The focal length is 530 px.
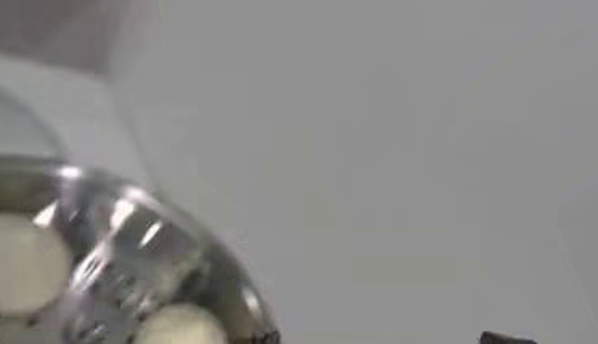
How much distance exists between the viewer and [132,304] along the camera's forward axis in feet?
1.496

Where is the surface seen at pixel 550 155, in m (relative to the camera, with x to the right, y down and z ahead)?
(0.213, -0.015, 0.433)

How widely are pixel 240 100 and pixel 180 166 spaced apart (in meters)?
0.147

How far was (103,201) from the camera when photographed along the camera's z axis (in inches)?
17.73

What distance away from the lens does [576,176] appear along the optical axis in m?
0.417

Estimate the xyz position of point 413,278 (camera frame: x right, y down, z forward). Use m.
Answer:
(0.115, 0.107, 0.518)

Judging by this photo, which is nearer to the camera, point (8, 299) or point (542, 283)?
point (8, 299)

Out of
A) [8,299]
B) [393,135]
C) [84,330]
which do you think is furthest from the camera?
[393,135]

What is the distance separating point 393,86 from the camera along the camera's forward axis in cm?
54.4

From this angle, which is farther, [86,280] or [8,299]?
[86,280]

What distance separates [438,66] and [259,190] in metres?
0.272

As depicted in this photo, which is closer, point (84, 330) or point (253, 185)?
point (84, 330)

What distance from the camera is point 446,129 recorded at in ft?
1.641

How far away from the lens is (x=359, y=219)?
567 millimetres

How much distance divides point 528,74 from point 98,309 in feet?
1.331

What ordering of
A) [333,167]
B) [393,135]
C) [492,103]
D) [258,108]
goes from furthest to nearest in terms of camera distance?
[258,108] > [333,167] > [393,135] > [492,103]

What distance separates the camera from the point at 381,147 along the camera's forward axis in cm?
55.1

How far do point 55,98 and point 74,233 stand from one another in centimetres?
43.7

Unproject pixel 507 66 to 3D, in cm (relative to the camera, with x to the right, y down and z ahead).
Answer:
(18.4, -9.3, 46.2)

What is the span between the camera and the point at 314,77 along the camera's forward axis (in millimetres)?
616

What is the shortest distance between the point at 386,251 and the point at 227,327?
0.598 feet

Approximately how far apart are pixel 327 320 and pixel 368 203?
14.6 centimetres

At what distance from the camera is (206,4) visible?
0.751 metres
